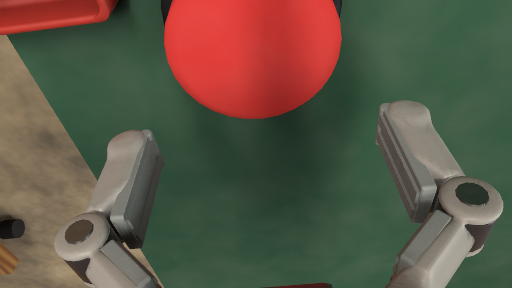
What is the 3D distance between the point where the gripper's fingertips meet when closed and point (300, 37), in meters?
0.053

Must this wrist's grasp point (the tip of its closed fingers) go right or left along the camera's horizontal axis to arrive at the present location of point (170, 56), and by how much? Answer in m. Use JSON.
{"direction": "left", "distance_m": 0.040}

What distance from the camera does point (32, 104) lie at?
1.181 meters

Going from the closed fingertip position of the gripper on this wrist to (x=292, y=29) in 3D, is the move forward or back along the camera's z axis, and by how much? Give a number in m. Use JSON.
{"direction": "forward", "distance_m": 0.029}

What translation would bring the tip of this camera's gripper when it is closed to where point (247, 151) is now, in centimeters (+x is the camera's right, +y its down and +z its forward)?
(-0.9, 0.9, 14.0)

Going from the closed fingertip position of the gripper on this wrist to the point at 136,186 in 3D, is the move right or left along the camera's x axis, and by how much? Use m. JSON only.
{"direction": "left", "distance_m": 0.036}

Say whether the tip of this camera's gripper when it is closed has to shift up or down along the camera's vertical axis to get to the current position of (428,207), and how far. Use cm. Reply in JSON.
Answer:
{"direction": "down", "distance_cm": 1.9}

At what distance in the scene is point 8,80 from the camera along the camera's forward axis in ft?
3.671

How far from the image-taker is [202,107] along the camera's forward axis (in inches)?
9.15

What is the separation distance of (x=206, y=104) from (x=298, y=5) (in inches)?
2.46

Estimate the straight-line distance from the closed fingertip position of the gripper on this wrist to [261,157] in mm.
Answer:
145

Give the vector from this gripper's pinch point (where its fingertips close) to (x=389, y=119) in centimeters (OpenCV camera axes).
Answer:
(3.5, -0.3, -1.4)

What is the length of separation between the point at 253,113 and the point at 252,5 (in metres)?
0.052

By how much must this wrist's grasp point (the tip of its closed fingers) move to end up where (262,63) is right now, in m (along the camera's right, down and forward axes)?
(0.000, -0.031, 0.039)

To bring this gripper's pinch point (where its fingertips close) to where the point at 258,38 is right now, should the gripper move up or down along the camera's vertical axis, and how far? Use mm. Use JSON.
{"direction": "up", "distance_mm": 39}

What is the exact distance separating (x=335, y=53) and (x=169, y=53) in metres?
0.071

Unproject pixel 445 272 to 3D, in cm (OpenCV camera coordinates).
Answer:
(3.9, 2.6, 7.6)

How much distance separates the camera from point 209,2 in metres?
0.140

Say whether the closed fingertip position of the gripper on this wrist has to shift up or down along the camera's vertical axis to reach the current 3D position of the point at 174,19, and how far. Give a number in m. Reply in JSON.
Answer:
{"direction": "up", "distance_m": 0.046}

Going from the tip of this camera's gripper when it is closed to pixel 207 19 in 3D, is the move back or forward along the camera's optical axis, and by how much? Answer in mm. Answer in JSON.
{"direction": "forward", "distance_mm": 25}
